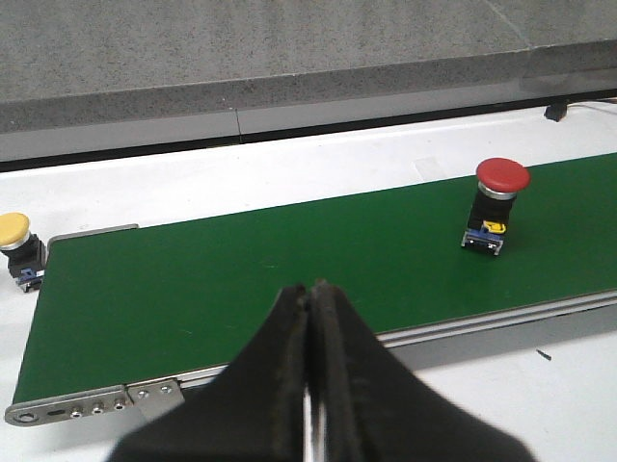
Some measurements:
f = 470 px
In this photo, of the surface at (138, 206) and the surface at (544, 347), the one closer to the camera is the surface at (544, 347).
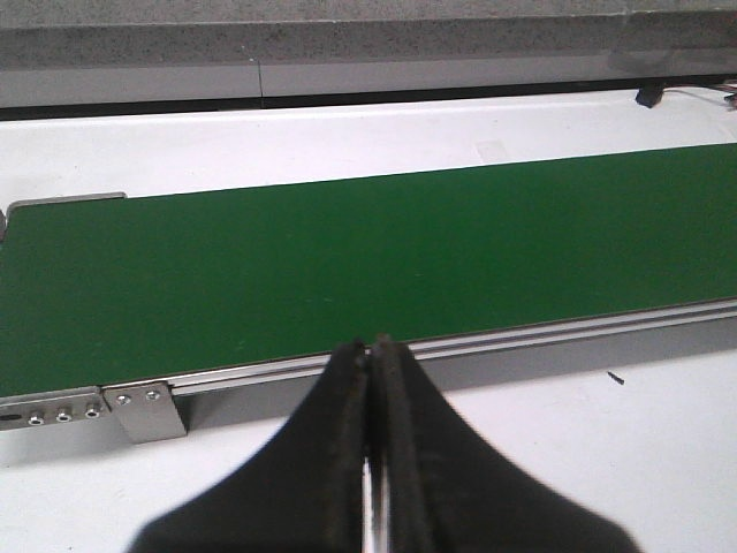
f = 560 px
In this photo, of the surface at (691, 65) and the surface at (298, 497), the one closer to the camera is the surface at (298, 497).
